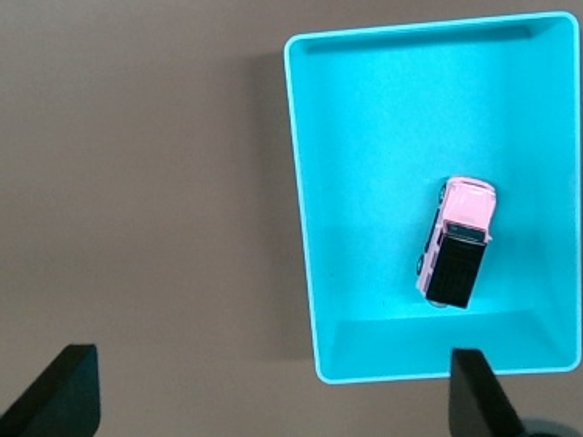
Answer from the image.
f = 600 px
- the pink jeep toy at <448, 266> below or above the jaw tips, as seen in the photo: above
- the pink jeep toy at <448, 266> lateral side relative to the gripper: right
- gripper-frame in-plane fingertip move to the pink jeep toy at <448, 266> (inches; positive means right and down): 5.4, 4.1
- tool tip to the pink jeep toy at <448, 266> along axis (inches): 15.6
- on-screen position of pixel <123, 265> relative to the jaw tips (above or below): above
